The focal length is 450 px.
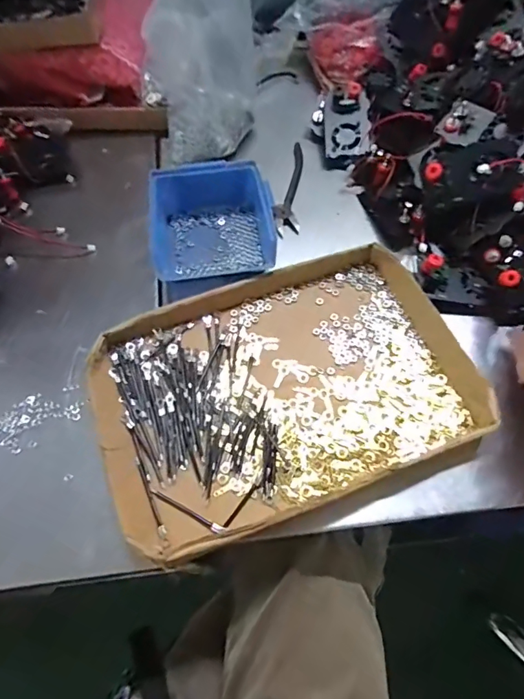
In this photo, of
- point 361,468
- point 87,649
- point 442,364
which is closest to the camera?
point 361,468

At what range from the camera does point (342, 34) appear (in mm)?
639

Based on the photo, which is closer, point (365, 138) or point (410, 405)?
point (410, 405)

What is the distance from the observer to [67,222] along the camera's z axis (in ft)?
1.847

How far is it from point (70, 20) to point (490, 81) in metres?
0.484

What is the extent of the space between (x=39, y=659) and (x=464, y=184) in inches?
38.11

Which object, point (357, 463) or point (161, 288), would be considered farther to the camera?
point (161, 288)

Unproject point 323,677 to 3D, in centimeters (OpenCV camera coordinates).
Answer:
(5.4, 28.6, 39.4)

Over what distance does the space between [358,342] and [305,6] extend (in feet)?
1.609

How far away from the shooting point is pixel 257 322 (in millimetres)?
476

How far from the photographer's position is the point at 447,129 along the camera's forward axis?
49.6 centimetres

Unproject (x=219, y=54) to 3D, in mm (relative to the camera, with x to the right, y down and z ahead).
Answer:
(-49, -343, 527)

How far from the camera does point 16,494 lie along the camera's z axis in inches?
15.87

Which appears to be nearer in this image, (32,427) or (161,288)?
(32,427)

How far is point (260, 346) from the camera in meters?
0.463

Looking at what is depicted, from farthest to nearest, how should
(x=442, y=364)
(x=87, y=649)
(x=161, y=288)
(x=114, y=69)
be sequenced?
(x=87, y=649) → (x=114, y=69) → (x=161, y=288) → (x=442, y=364)

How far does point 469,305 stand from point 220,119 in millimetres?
366

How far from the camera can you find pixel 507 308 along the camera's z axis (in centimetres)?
46.9

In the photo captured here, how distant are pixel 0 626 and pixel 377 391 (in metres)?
0.762

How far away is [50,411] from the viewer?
1.418ft

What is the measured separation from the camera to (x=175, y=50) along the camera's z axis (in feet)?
1.559

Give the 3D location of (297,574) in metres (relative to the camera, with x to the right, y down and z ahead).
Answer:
(0.032, 0.202, 0.407)

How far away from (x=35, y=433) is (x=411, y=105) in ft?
1.873
